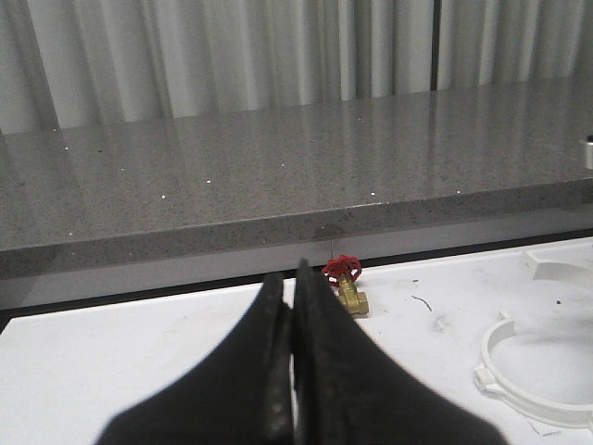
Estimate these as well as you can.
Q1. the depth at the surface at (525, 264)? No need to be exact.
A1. Estimated at 605 mm.

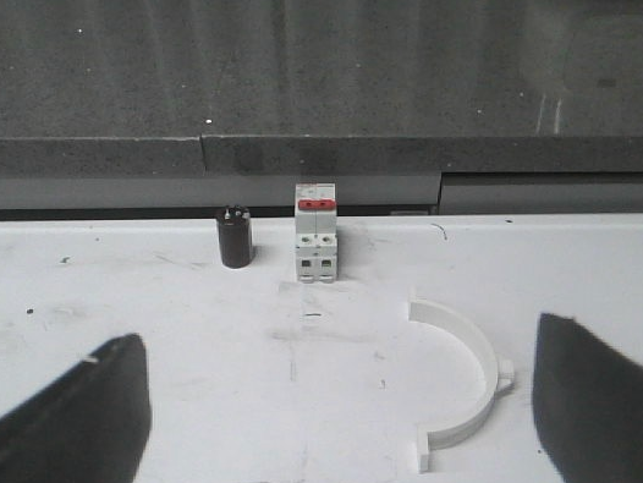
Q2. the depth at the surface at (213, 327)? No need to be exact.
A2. Estimated at 494 mm.

